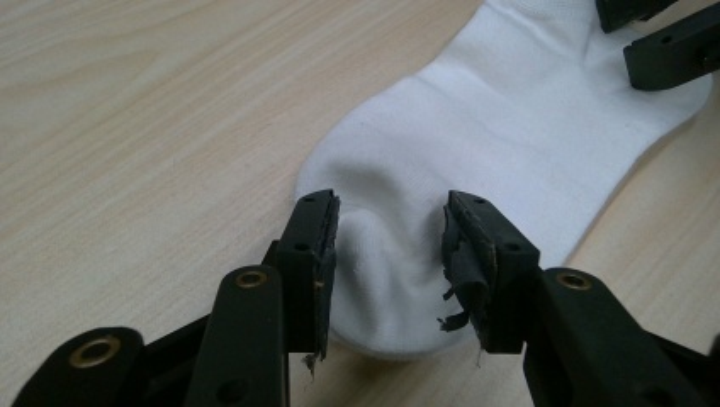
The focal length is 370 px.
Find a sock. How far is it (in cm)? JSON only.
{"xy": [518, 124], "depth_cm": 13.2}
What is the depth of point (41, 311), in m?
0.103
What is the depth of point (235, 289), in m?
0.066
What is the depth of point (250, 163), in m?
0.128
